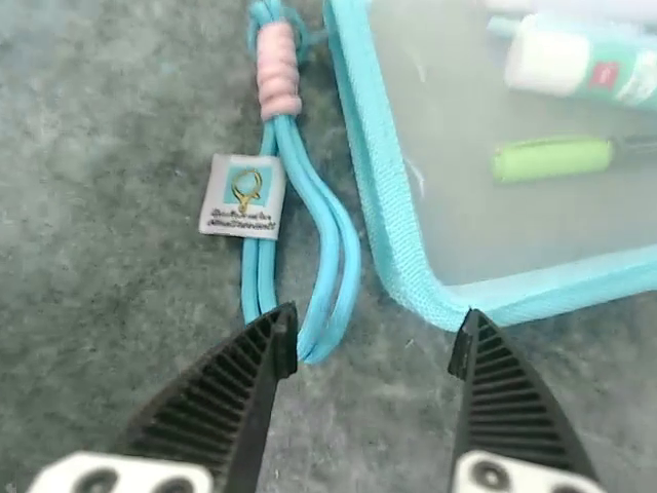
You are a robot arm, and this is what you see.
How far is the tube located at column 561, row 66 from where the picture was taken?
A. 8 cm
B. 2 cm
C. 4 cm
D. 18 cm
D.
How far is the pink bead located at column 277, row 81 from where the picture was taken?
A. 8 cm
B. 17 cm
C. 35 cm
D. 4 cm
B.
How far is pixel column 390, row 232 from where the picture was taken?
A. 3 cm
B. 15 cm
C. 32 cm
D. 7 cm
B.
How far is pixel column 600, row 234 from where the picture was taken?
A. 9 cm
B. 18 cm
C. 4 cm
B.
How far is pixel column 381, row 422 from where the picture was taken?
A. 17 cm
B. 28 cm
A.
How far is pixel column 228, row 229 from where the picture was taken?
A. 17 cm
B. 11 cm
A.
Need depth of pixel column 36, row 364 from the camera.
A. 8 cm
B. 17 cm
B.
